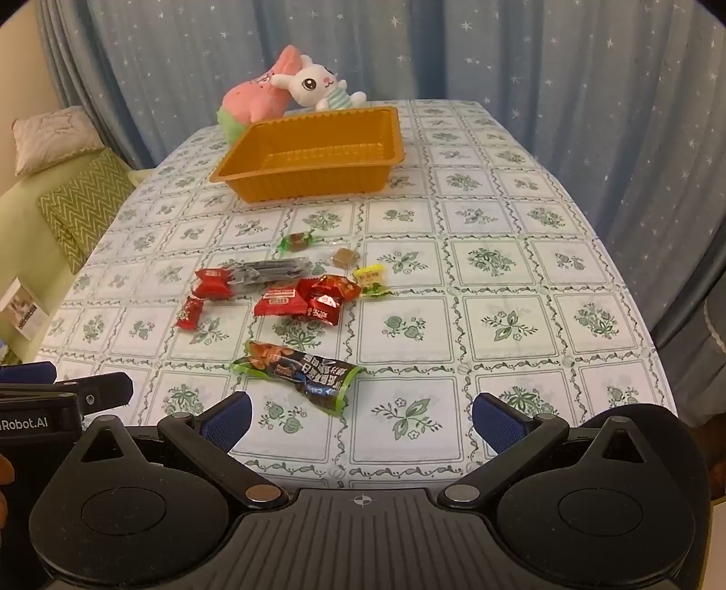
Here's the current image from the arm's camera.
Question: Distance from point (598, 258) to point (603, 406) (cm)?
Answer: Approx. 20.3cm

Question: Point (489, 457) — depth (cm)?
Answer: Approx. 22.7cm

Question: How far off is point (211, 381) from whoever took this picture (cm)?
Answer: Approx. 29.6cm

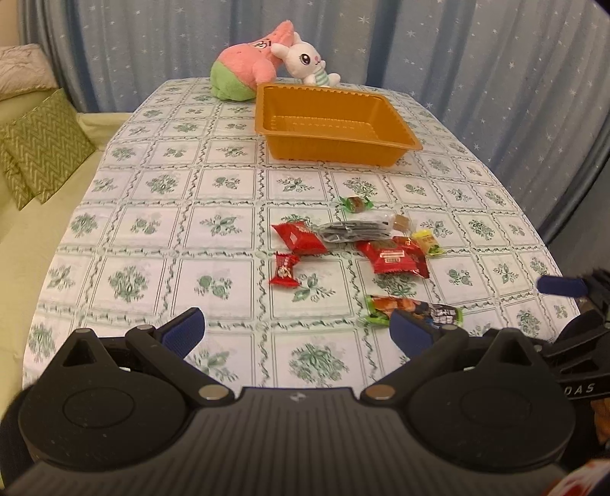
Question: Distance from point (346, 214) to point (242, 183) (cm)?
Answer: Approx. 15.7cm

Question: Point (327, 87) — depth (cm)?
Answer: Approx. 52.7cm

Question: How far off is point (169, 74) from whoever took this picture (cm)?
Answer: Approx. 88.7cm

